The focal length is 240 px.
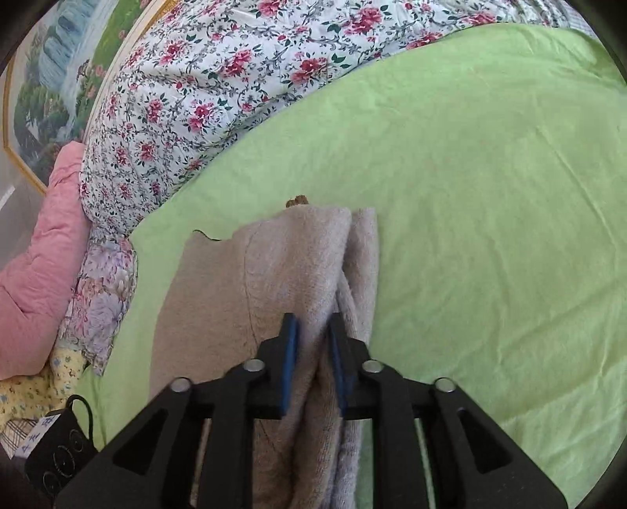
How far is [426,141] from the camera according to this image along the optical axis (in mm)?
182

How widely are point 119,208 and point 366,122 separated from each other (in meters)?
0.65

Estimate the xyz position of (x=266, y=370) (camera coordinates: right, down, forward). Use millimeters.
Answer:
(-15, 37, 76)

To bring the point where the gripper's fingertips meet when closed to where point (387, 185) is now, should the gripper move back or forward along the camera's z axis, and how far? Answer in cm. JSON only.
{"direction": "forward", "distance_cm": 6.0}

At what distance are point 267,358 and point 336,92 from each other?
30.8cm

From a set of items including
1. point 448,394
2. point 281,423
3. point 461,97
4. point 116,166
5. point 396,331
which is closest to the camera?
point 448,394

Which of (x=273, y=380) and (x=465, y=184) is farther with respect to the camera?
(x=465, y=184)

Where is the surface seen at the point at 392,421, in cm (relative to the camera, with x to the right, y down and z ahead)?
(2.2, 4.4, 5.3)

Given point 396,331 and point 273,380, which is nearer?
point 273,380

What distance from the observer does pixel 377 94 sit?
0.775ft

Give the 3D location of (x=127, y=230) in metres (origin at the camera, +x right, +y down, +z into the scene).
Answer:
(-0.559, -0.093, 0.579)

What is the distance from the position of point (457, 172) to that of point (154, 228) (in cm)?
61.3

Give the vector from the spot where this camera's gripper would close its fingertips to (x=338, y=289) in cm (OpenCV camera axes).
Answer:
(1.3, -2.1, 0.1)

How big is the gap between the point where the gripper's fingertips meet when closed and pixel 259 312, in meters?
0.03

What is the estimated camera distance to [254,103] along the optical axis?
0.28 metres

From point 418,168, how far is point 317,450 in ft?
0.66

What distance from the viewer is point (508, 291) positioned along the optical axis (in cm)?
9.4

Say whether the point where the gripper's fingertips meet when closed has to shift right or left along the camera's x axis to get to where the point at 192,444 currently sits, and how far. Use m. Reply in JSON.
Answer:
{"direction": "left", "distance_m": 0.038}

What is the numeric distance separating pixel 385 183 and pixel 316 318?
136 mm

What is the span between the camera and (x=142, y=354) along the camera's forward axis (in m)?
0.40

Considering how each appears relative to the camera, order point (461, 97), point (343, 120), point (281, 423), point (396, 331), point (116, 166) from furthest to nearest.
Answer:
point (116, 166) → point (343, 120) → point (461, 97) → point (396, 331) → point (281, 423)

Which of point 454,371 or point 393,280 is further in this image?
point 393,280

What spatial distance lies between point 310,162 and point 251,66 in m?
0.16

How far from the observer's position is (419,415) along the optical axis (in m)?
0.06

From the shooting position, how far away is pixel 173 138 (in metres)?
0.33

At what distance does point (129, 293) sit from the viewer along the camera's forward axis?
57.3 centimetres

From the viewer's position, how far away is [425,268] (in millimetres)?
134
